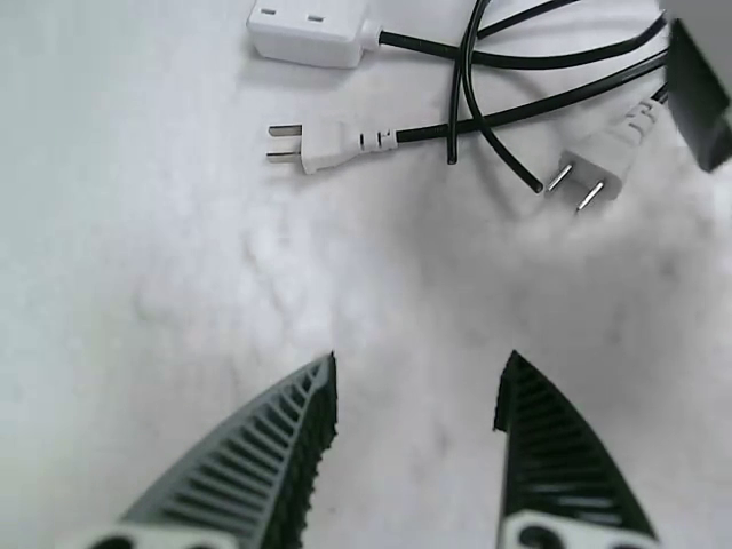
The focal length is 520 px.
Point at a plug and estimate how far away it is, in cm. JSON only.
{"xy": [326, 143], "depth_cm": 20.6}
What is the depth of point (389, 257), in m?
0.195
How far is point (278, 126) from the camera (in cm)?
22.0
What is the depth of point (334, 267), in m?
0.199
